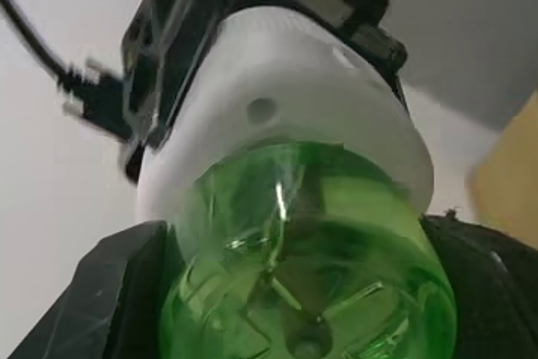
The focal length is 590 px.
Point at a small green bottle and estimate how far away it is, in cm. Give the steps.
Pixel: (309, 312)
Edges: (168, 294), (451, 294)
Span in pixels = 451 - 168 = 283 px
Real span ≈ 3.7 cm
Distance = focal length * real span / span in pixels = 590 * 3.7 / 283 = 7.7 cm
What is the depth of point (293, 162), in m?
0.088
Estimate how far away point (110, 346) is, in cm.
6.5
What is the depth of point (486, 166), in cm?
59.2
